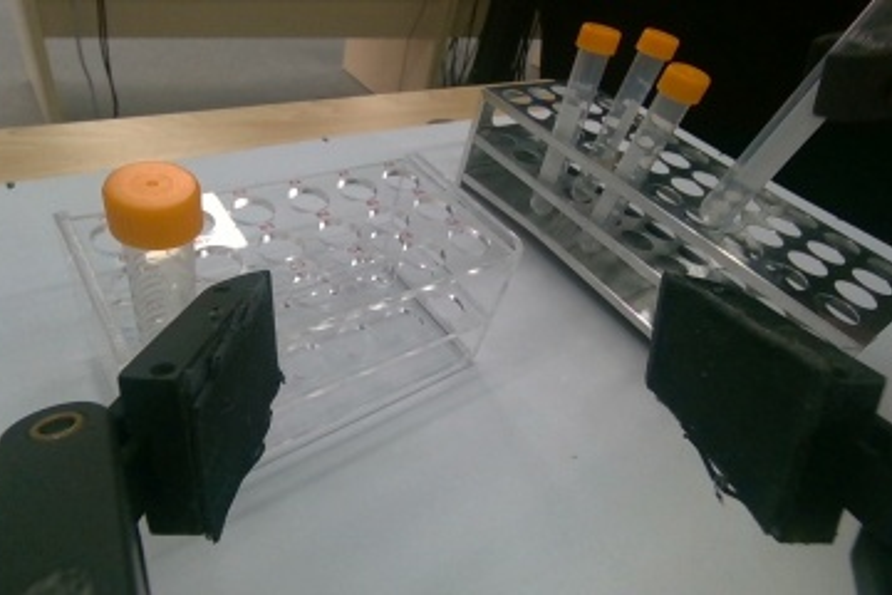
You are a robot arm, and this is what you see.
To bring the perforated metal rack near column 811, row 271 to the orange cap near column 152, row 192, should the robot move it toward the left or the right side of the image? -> Left.
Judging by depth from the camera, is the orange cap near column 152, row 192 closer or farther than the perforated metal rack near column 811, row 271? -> Closer.
